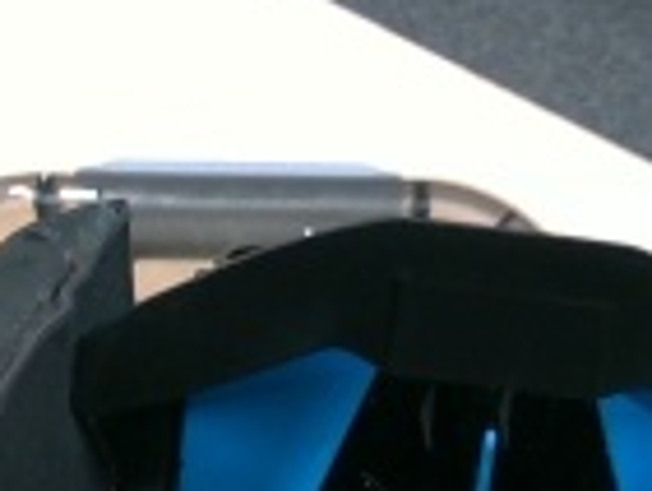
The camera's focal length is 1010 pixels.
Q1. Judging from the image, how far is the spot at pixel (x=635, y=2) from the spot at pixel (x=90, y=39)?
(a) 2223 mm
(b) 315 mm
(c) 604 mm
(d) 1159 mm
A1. (d)

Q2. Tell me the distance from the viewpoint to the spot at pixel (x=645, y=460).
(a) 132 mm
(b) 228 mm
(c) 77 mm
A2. (c)

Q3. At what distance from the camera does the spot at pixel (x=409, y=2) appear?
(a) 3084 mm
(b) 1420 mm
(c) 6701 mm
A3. (b)

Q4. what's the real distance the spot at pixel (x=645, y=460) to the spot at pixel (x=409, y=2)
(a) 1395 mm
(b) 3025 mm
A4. (a)

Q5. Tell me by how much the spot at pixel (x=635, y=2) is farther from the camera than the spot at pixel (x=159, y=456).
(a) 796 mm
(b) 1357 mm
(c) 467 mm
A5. (b)

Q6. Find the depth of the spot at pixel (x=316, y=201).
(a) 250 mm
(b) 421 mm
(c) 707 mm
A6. (a)

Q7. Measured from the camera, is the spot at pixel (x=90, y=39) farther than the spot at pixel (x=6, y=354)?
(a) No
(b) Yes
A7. (b)

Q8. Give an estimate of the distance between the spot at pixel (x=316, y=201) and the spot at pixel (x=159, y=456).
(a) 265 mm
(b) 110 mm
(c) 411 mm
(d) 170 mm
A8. (d)

